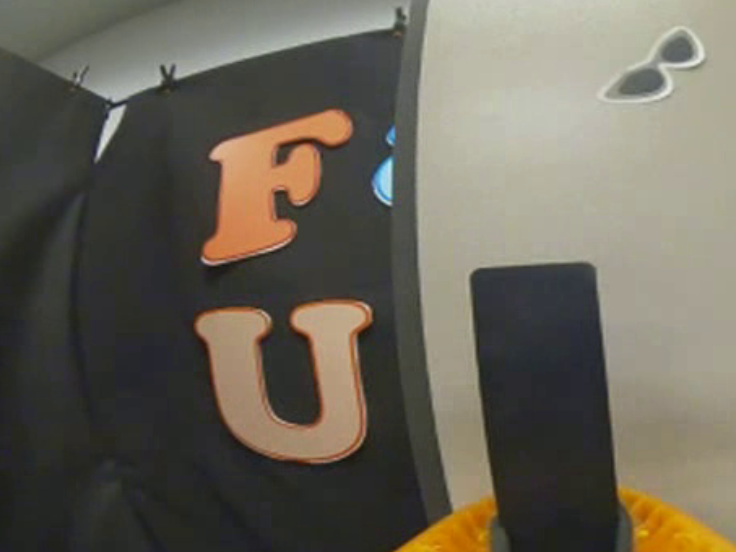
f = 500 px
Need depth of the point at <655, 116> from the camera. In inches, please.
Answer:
6.3 in
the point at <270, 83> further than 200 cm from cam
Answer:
no
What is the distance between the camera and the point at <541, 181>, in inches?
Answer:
6.6 in
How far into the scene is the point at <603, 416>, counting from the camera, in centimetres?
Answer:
10.6 cm
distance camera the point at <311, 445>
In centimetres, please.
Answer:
75.2 cm
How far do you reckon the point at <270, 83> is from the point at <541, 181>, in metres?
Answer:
0.850 m
